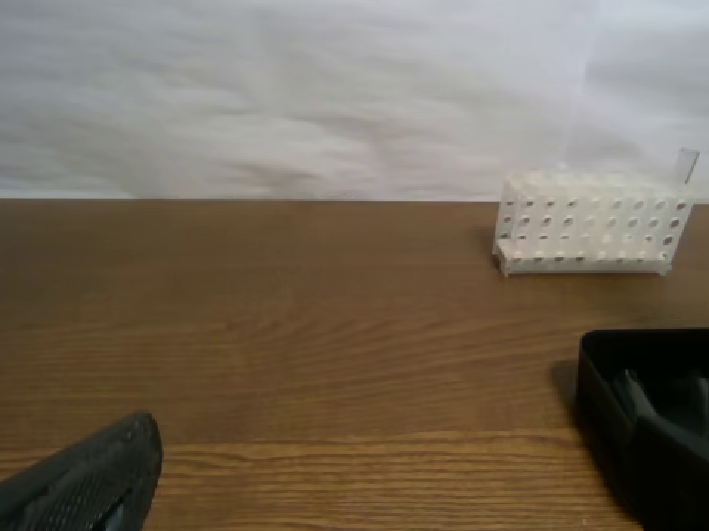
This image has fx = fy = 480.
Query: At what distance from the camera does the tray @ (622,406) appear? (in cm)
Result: 26.9 cm from the camera.
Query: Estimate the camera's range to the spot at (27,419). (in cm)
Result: Roughly 32.4 cm.
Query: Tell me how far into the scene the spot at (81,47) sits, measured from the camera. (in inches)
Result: About 21.4 in from the camera.
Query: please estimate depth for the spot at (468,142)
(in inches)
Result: 23.5 in.
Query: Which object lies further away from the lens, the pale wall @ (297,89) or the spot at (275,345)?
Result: The pale wall @ (297,89), by depth.
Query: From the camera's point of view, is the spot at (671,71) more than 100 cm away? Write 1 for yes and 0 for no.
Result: 0
